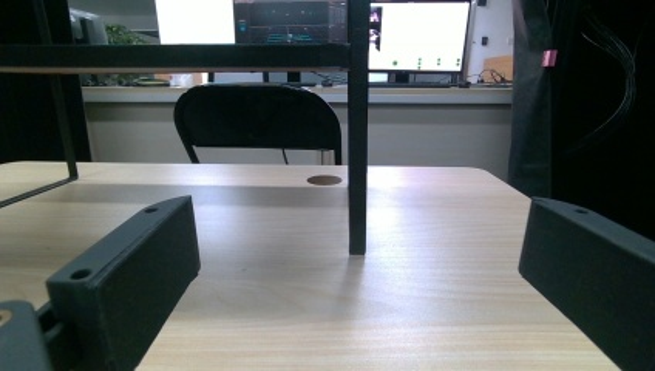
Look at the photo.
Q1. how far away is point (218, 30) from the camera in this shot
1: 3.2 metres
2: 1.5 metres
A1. 1: 3.2 metres

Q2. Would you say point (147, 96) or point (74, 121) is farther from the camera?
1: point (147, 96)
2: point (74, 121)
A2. 1: point (147, 96)

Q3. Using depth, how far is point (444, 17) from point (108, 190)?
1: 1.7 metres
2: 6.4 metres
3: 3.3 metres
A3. 1: 1.7 metres

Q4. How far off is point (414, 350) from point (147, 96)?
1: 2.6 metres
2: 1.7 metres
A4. 2: 1.7 metres

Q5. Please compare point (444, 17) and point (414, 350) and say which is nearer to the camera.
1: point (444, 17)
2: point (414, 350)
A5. 2: point (414, 350)

